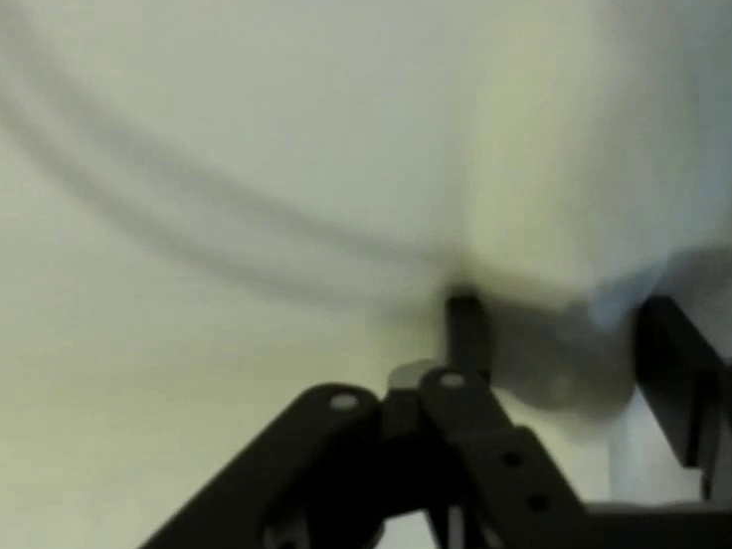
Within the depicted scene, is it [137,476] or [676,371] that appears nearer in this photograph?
[676,371]

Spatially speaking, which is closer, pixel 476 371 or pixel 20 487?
pixel 476 371

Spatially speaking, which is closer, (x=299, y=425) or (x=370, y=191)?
(x=299, y=425)

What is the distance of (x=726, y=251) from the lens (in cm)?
16.2

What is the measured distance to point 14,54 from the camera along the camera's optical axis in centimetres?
14.5

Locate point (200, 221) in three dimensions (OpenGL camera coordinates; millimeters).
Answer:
(-35, 12, -161)

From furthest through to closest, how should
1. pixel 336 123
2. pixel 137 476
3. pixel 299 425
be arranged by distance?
1. pixel 137 476
2. pixel 336 123
3. pixel 299 425

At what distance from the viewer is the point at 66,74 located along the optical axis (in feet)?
0.480

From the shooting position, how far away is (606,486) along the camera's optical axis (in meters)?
0.178

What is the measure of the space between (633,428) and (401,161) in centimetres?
8.5

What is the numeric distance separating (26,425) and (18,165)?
6.9cm

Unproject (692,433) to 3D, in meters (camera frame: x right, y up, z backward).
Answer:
(0.061, -0.030, -0.133)

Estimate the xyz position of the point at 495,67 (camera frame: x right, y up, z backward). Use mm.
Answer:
(26, 42, -145)

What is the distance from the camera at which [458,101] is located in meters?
0.149

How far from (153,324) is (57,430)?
41 mm

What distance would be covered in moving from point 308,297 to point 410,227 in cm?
2.9

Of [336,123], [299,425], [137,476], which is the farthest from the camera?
[137,476]

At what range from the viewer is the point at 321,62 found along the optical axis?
5.71 inches

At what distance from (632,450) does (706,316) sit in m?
0.037

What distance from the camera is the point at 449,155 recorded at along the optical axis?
154 mm

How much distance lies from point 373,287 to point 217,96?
54 mm

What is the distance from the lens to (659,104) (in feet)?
0.471

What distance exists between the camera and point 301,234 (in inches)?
6.41
